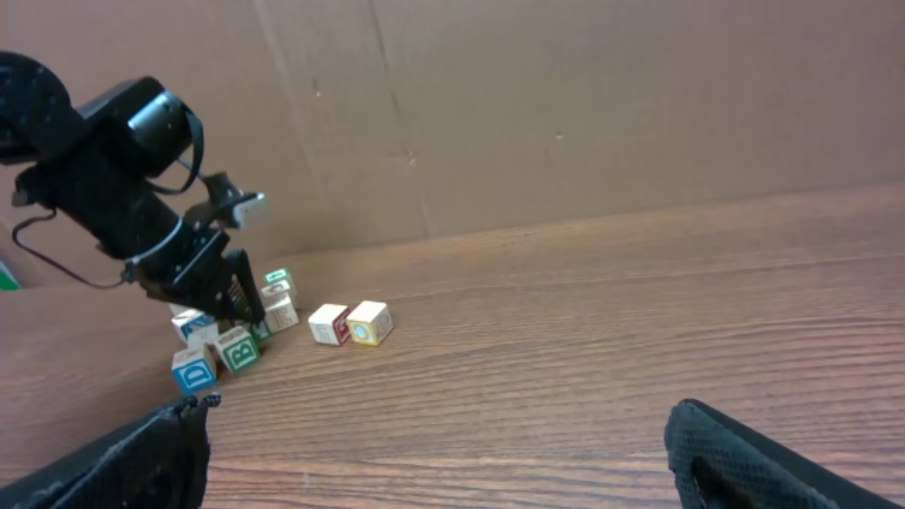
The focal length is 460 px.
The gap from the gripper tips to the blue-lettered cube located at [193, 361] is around 41.8 centimeters.
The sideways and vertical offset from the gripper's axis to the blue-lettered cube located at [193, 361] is 24.3 centimeters left and 20.0 centimeters down.
